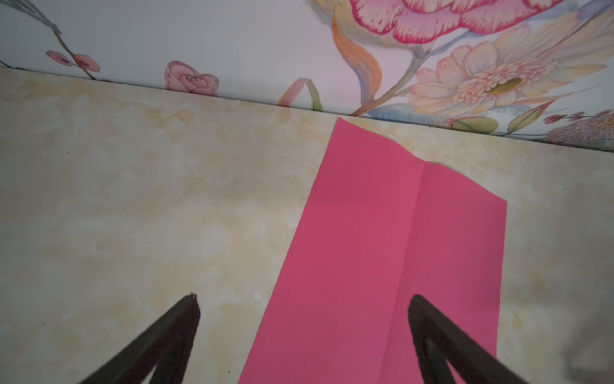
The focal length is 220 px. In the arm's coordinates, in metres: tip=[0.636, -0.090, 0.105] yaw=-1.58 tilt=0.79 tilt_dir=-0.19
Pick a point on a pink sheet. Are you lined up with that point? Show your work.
Pink sheet: at (401, 228)
Where the gripper would land if it went straight down: (285, 286)
Offset right in the picture ~ 0.112 m
Offset up in the picture ~ 0.046 m
Picture right, in the arm's axes = (cos(yaw), sin(yaw)) = (cos(-1.58), sin(-1.58)) = (-0.009, -1.000)
Picture up, in the arm's axes = (-sin(yaw), cos(yaw)) = (1.000, -0.009)
Move = offset right * picture right + offset up * picture up = 0.112 * (-0.009, -1.000) + 0.046 * (1.000, -0.009) = (0.045, -0.112) m
New position = tip + move = (0.636, -0.090) + (0.045, -0.112) = (0.681, -0.202) m
Distance to move = sqrt(0.045**2 + (-0.112)**2) = 0.121 m
Lined up (within 0.02 m)? 0.121 >= 0.02, so no
